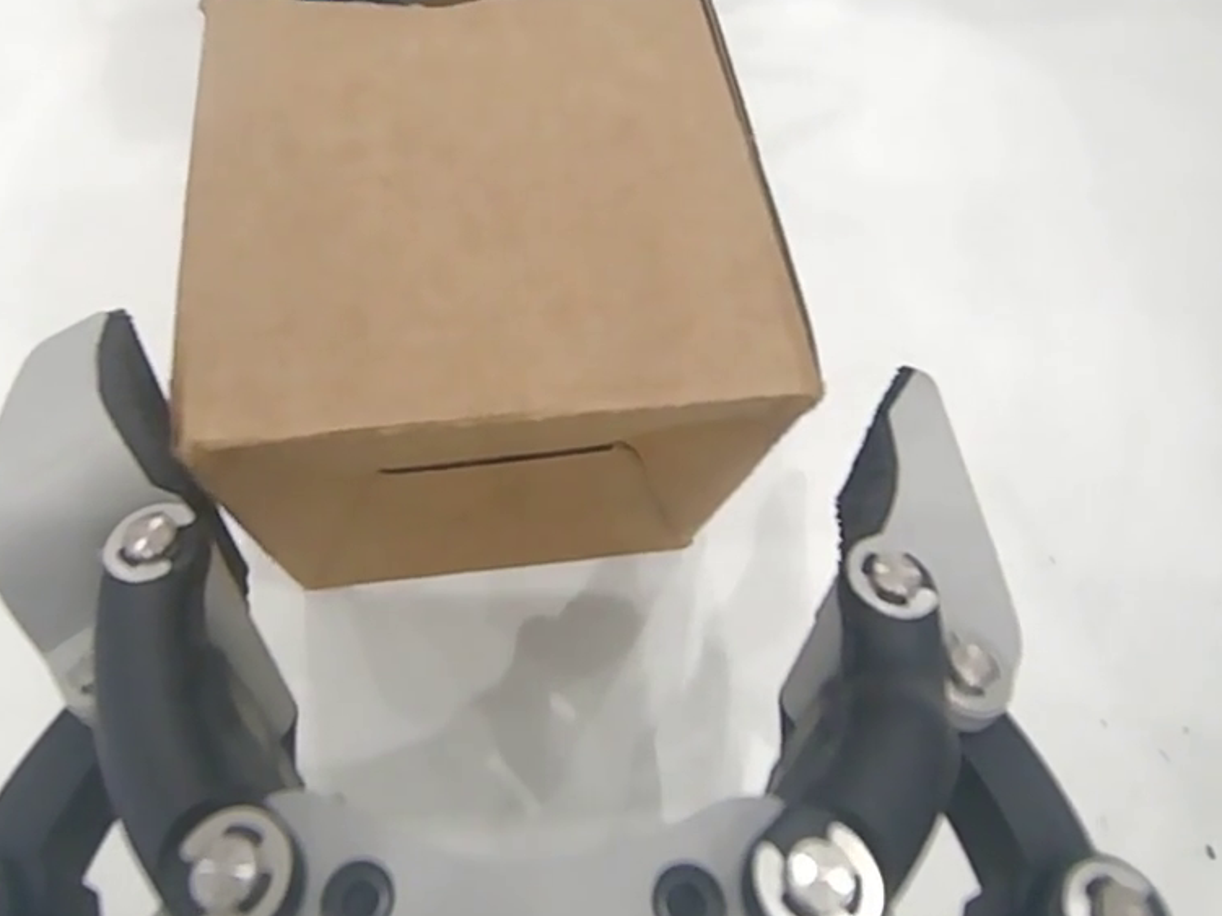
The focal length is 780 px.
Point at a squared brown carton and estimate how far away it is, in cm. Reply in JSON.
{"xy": [493, 301], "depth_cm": 9.4}
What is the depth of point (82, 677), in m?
0.081
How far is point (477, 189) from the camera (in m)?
0.104
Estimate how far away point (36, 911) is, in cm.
6.8
